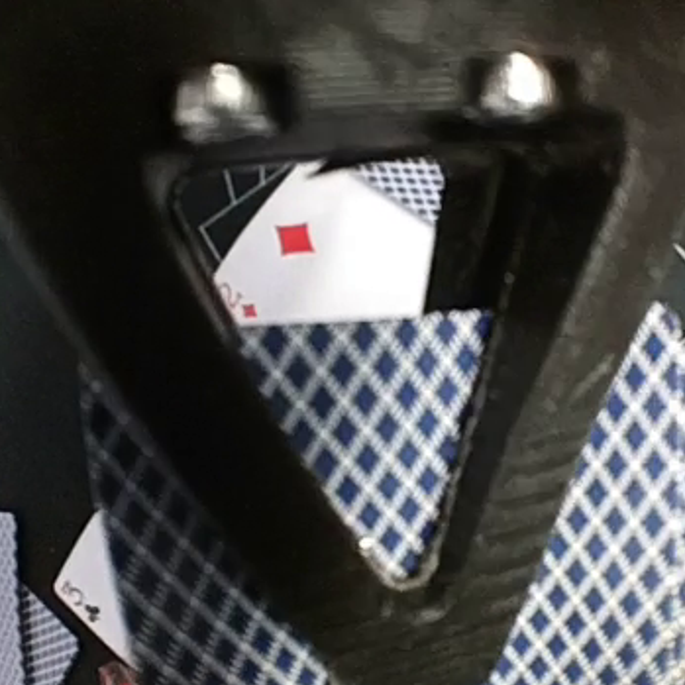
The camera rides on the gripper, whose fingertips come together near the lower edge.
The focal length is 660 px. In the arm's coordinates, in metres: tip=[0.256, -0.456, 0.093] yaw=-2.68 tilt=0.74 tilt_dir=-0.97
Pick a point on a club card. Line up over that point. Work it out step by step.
Club card: at (85, 583)
Going straight down, the gripper lands at: (443, 652)
Offset right in the image ≈ -0.122 m
Offset up in the image ≈ -0.007 m, after correcting for the viewing angle (in raw pixels, the point is above the landing spot)
Image right, in the arm's axes = (cos(yaw), sin(yaw)) = (cos(-2.68), sin(-2.68)) = (-0.895, -0.445)
Image up, in the arm's axes = (-sin(yaw), cos(yaw)) = (0.445, -0.895)
Move = offset right × image right + offset up × image up = -0.122 × (-0.895, -0.445) + (-0.007) × (0.445, -0.895) = (0.106, 0.061) m
Target = tip + move = (0.256, -0.456) + (0.106, 0.061) = (0.362, -0.395) m
Length of the move = √(0.106² + 0.061²) = 0.122 m
Lined up already (within 0.02 m)? 0.122 ≥ 0.02, so no
